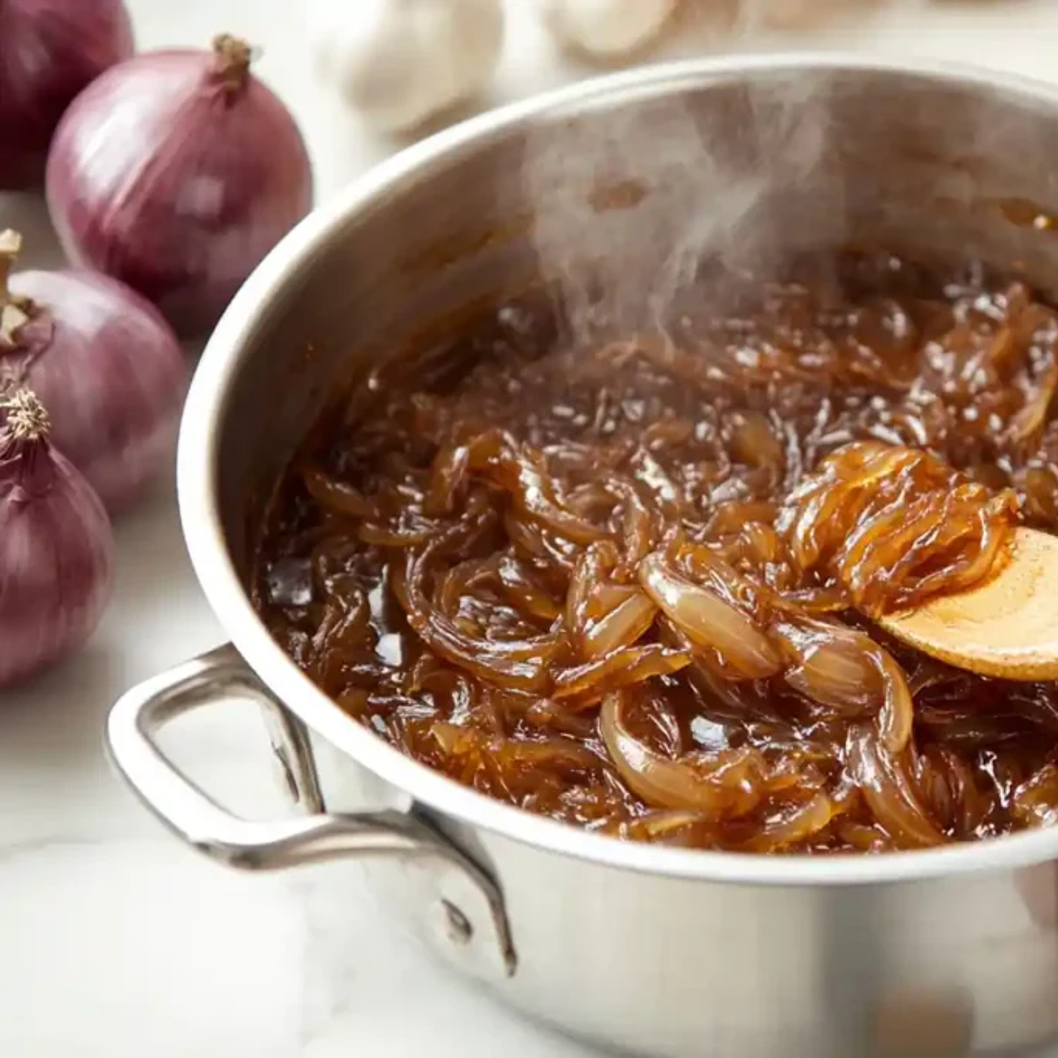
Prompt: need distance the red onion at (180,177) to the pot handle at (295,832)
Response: about 22.7 centimeters

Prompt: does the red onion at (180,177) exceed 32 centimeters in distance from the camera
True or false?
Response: true

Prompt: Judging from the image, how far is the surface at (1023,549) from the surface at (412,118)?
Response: about 25.5 centimeters

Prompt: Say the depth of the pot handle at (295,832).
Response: about 45.7 centimeters

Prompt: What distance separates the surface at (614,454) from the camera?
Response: about 60.6 centimeters

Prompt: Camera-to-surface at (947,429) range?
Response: about 61.8 centimeters

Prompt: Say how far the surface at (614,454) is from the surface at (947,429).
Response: about 8.2 centimeters

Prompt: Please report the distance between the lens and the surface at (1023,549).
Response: about 54.9 centimeters

